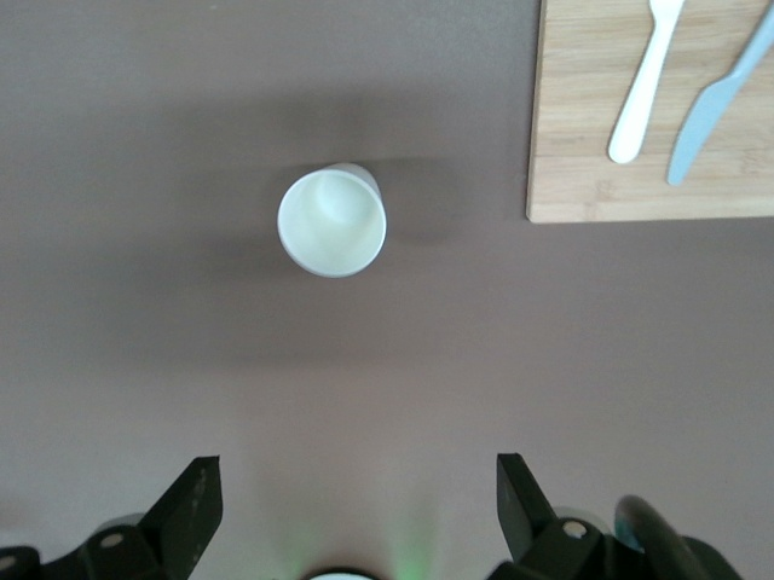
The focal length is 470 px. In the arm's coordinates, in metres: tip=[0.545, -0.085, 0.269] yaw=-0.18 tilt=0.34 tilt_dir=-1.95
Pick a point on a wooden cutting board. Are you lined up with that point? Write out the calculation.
Wooden cutting board: at (581, 145)
Going straight down, the gripper lands at: (394, 226)
Gap right in the image ~ 0.144 m
Gap up in the image ~ 0.071 m
Image right, in the arm's axes = (cos(yaw), sin(yaw)) = (cos(-0.18), sin(-0.18)) = (0.984, -0.179)
Image up, in the arm's axes = (-sin(yaw), cos(yaw)) = (0.179, 0.984)
Move = gap right * image right + gap up * image up = 0.144 * (0.984, -0.179) + 0.071 * (0.179, 0.984) = (0.154, 0.044) m
Goal = tip + move = (0.545, -0.085) + (0.154, 0.044) = (0.699, -0.041) m
Length of the move = sqrt(0.154**2 + 0.044**2) = 0.160 m
Lined up (within 0.02 m)? 0.160 >= 0.02, so no
